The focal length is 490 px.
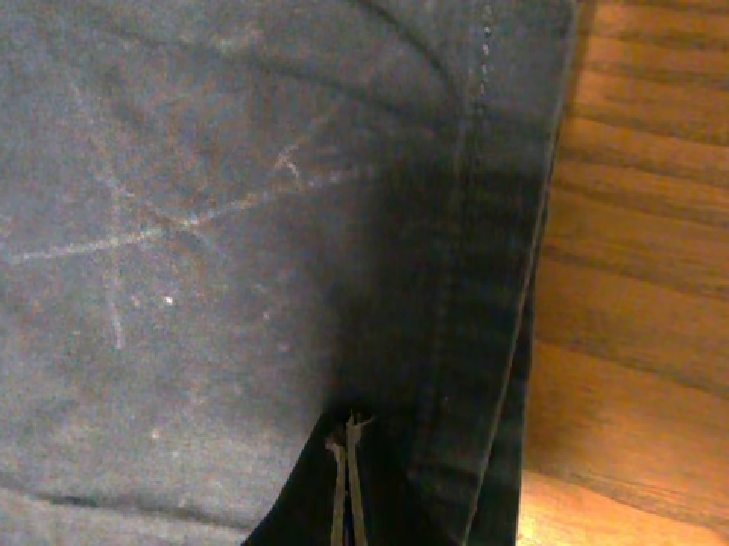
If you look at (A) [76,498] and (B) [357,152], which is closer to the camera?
(B) [357,152]

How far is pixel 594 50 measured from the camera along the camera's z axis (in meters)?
0.083

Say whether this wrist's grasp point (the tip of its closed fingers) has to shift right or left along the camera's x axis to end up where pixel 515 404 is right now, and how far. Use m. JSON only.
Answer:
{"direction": "right", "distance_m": 0.033}

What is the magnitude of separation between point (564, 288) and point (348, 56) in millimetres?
57

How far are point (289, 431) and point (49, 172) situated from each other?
7.6cm

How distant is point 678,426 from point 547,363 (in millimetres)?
25

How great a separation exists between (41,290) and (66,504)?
53 millimetres

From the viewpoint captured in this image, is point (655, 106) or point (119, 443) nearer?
point (655, 106)

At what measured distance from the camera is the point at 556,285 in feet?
0.294

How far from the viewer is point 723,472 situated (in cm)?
9.0

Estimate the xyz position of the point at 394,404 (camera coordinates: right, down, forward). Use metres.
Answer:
(0.006, 0.026, 0.098)

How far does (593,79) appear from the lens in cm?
8.4

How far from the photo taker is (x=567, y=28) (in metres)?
0.082

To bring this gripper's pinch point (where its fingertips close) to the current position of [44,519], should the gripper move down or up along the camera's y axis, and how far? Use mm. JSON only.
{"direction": "down", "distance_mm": 26}

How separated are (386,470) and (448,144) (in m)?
0.056

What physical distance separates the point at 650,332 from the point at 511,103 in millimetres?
47

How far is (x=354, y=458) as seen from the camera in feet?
0.248

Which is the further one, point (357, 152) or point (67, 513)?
point (67, 513)

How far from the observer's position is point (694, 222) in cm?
8.5

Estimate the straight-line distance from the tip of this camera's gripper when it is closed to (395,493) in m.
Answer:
0.028

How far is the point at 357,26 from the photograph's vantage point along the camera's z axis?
87 mm

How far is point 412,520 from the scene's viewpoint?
62 mm

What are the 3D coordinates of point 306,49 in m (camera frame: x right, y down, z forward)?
(-0.011, -0.041, 0.089)

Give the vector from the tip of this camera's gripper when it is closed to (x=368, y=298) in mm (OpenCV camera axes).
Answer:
(5, -30, 1)

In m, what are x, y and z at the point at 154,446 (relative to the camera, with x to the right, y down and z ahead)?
(-0.047, 0.039, 0.108)
